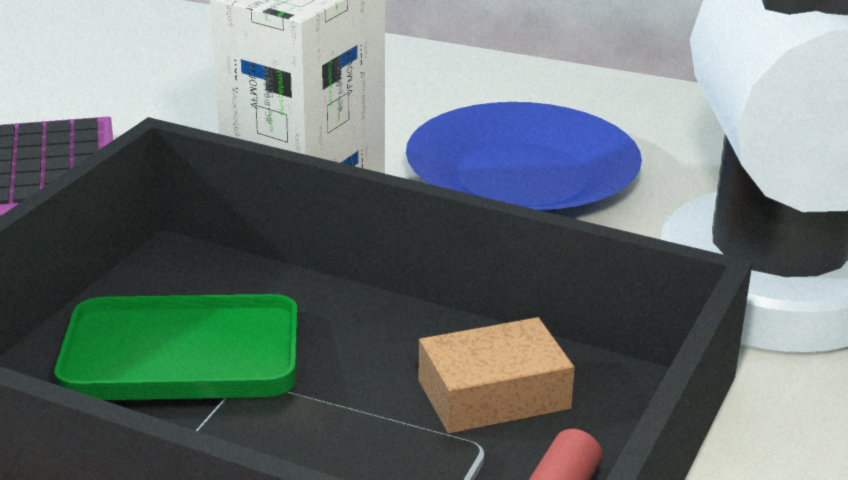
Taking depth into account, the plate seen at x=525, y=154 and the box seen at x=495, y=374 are 30.8 cm apart.
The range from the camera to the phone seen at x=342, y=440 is 72.2 cm.
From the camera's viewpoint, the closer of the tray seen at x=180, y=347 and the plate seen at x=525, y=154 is the tray.
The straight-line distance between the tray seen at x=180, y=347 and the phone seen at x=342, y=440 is 12.1 cm.
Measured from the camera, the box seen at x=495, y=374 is 73.7 cm away.
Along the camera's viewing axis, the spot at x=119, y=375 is 76.1 cm out.
